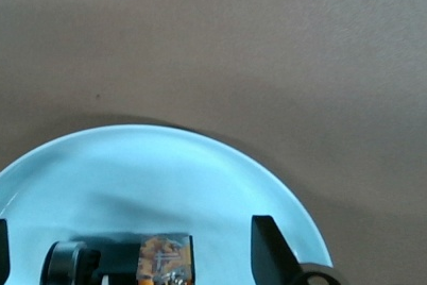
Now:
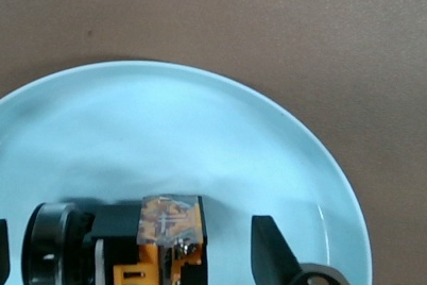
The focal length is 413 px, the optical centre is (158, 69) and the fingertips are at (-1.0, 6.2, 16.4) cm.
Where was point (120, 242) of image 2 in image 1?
[122, 278]
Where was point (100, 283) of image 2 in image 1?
out of view
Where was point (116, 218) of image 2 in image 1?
[119, 256]
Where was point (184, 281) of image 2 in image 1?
out of view
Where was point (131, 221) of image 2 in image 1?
[131, 259]
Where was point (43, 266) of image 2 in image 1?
out of view
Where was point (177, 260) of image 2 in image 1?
out of view
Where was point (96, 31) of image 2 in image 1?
[103, 95]
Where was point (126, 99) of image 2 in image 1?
[129, 154]
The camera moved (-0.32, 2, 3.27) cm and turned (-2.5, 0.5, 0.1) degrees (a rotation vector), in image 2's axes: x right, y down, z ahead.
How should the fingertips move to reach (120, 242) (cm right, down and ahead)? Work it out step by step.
In image 1: (122, 278)
Lens distortion: small
Without the rotation = (122, 278) rotated by (2.5, -0.5, -0.1) degrees = (119, 256)
Disparity in y = 256 - 242 = 14 px
Pixels from centre = 256 - 69 = 187 px
Depth = (focal length * move down - pixels from centre * move ahead) / disparity = (413 * 2 - 187 * 3.27) / 14 = (826 - 611.49) / 14 = 214.51 / 14 = 15.3 cm
Right of the camera = (x - centre x) * depth / focal length = (120 - 158) * 15.3 / 413 = -1.4 cm
Down from the camera = (y - centre y) * depth / focal length = (242 - 69) * 15.3 / 413 = 6.4 cm
Offset = (right, down, depth) - fingertips = (-1.4, 6.4, 15.3) - (-1.0, 6.2, 16.4) = (-0.4, 0.2, -1.1) cm
Between the fingers? yes
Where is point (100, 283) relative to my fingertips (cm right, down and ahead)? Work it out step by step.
In image 1: out of view, so can't triangulate
Depth by eye ~ 14.6 cm
Right of the camera = (x - centre x) * depth / focal length = (100 - 158) * 14.6 / 413 = -2.1 cm
Down from the camera = (y - centre y) * depth / focal length = (283 - 69) * 14.6 / 413 = 7.6 cm
Offset = (right, down, depth) - fingertips = (-2.1, 7.6, 14.6) - (-1.0, 6.2, 16.4) = (-1.1, 1.4, -1.8) cm
Between the fingers? maybe
